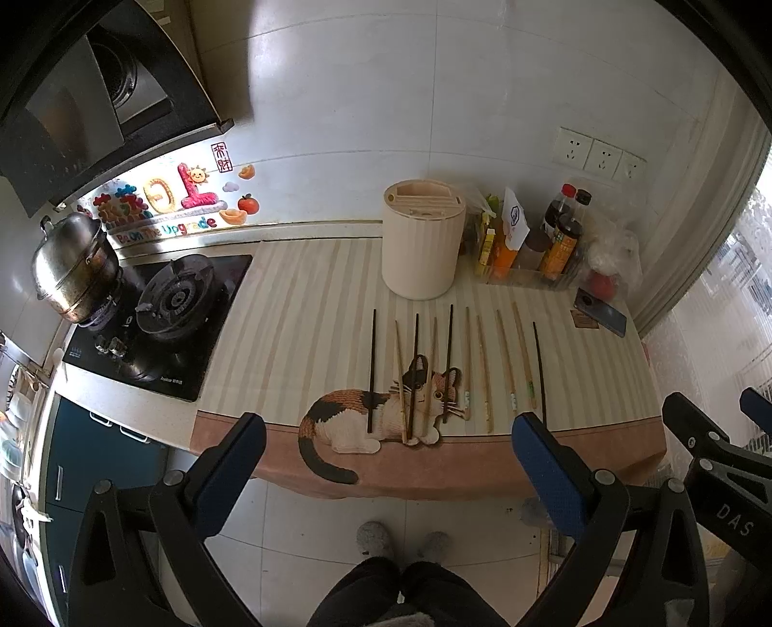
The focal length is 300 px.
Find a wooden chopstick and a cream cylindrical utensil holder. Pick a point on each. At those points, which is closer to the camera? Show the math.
Wooden chopstick: at (521, 332), depth: about 50.3 cm
Cream cylindrical utensil holder: at (424, 214), depth: about 40.4 cm
Depths: 40.4 < 50.3
Closer to the camera: cream cylindrical utensil holder
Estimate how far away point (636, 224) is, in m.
0.496
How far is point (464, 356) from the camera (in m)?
0.478
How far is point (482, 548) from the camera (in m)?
0.834
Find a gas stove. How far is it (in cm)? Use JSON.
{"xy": [154, 333], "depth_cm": 45.1}
